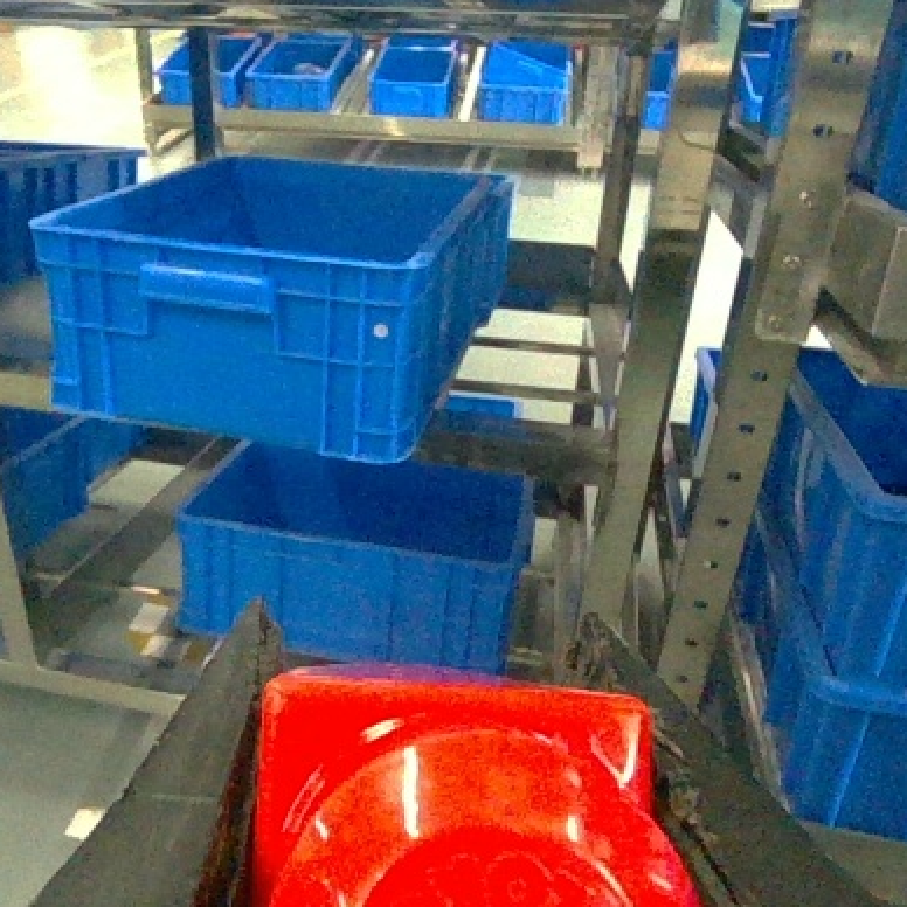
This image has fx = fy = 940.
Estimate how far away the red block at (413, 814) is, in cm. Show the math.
Real size ~ 2.8 cm
Edges: (258, 814), (648, 814)
Size in pixels = 648 - 258 = 390 px
Depth = focal length * real size / size in pixels = 940 * 2.8 / 390 = 6.7 cm
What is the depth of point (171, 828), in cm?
6.5
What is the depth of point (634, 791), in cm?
7.2
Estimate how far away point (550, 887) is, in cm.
6.0
